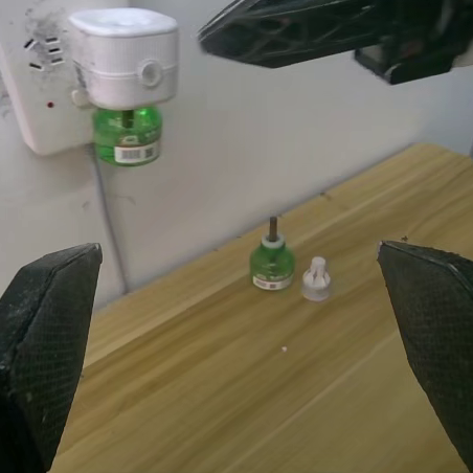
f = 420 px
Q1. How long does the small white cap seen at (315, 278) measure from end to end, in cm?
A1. 4.2

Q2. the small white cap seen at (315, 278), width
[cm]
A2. 2.6

